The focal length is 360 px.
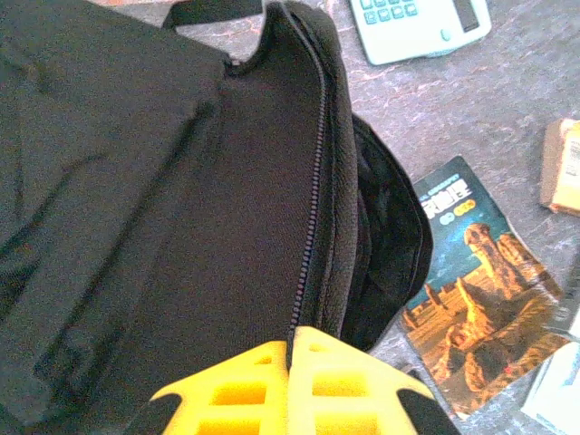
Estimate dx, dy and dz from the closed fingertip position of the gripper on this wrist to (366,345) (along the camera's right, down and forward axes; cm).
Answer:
(6.4, 6.8, 19.3)

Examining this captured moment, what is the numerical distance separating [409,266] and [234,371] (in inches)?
9.31

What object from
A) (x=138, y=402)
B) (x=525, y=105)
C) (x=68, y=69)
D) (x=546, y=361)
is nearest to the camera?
(x=138, y=402)

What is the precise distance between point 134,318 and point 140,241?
0.179 feet

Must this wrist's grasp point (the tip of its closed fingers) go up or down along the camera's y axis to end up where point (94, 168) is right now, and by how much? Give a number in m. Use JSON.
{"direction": "up", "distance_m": 0.073}

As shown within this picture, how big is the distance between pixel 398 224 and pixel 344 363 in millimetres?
237

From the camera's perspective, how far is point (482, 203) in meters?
0.382

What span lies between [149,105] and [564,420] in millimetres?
496

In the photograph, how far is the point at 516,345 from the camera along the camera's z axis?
0.359 m

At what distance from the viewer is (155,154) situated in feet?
0.899

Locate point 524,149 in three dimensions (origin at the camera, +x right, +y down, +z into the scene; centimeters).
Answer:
(29.1, -8.3, 43.0)

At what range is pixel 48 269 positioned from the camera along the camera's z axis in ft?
0.805

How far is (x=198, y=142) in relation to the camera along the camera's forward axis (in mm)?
283

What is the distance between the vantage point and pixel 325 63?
13.5 cm

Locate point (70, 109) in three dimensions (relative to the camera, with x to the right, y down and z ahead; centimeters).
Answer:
(-16.9, -8.6, 27.7)

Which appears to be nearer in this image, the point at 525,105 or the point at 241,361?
the point at 241,361

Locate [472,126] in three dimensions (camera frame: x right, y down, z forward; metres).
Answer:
(0.227, -0.112, 0.429)

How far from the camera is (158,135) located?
0.913 feet

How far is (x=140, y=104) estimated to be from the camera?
11.22 inches

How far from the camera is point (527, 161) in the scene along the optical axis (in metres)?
0.427

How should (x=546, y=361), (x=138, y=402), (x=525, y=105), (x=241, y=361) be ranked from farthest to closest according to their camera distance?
(x=525, y=105)
(x=546, y=361)
(x=138, y=402)
(x=241, y=361)

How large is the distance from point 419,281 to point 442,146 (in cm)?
21.1

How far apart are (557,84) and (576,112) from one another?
0.143 feet

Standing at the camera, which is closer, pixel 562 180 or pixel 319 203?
pixel 319 203

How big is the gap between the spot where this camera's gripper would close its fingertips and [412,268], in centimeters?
21.0

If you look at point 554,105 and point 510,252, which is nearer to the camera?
point 510,252

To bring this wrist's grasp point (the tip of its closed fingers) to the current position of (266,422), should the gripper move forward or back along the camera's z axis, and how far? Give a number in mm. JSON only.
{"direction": "back", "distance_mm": 37}
